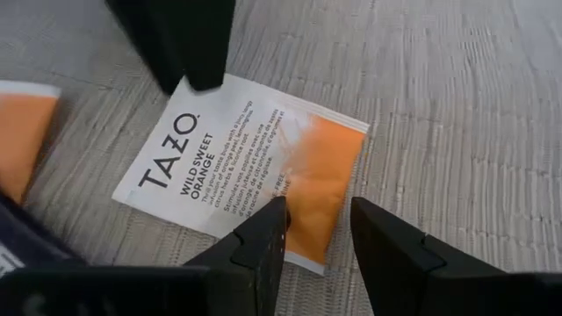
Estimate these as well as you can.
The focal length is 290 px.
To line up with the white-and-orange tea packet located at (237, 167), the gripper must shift left.
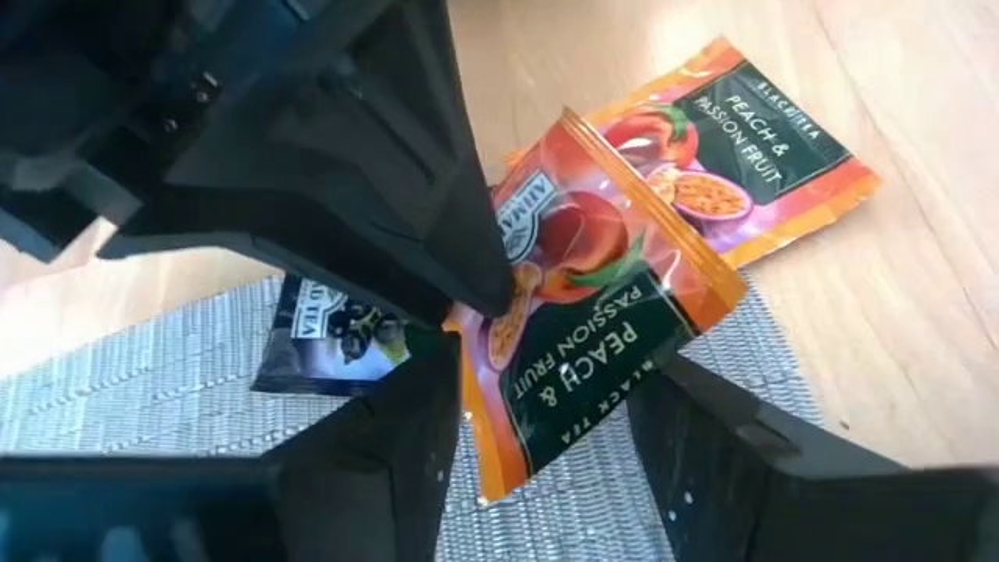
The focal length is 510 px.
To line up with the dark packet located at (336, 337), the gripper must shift left.
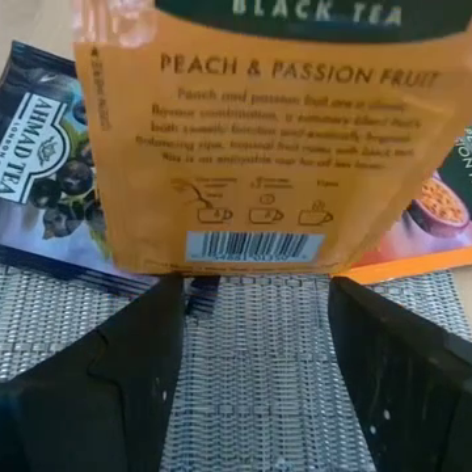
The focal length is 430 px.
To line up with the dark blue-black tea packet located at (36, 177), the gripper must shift left.
